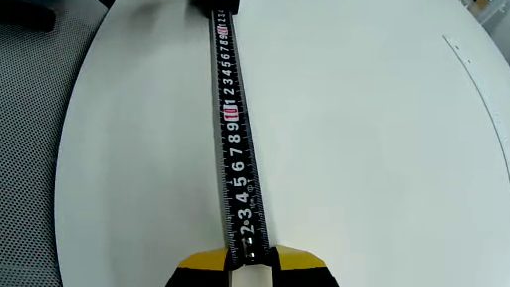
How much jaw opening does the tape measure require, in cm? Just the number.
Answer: 2.3
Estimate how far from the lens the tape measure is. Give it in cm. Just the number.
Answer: 11.5
